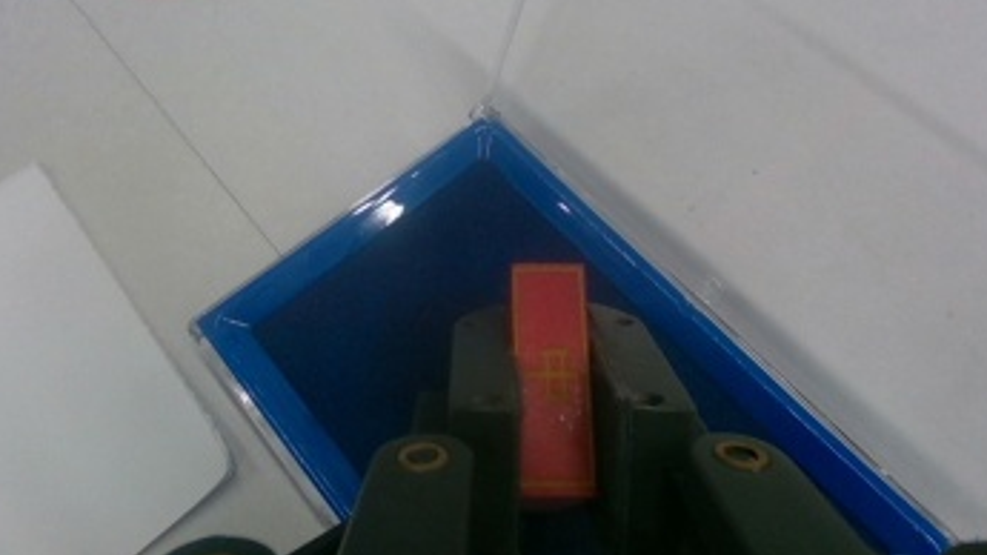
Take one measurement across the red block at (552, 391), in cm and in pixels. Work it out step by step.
True span ≈ 3.6 cm
Endpoints: (546, 263), (559, 506)
Apparent span = sqrt((559 - 546)^2 + (506 - 263)^2) = 243 px
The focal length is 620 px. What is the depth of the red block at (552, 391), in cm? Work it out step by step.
Distance from the camera = focal length * true span / apparent span = 620 * 3.6 / 243 = 9.2 cm
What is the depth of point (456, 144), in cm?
14.5
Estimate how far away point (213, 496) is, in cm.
13.4
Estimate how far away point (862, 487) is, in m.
0.115
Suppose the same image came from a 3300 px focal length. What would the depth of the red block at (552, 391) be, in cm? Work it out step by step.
Distance from the camera = focal length * true span / apparent span = 3300 * 3.6 / 243 = 48.9 cm
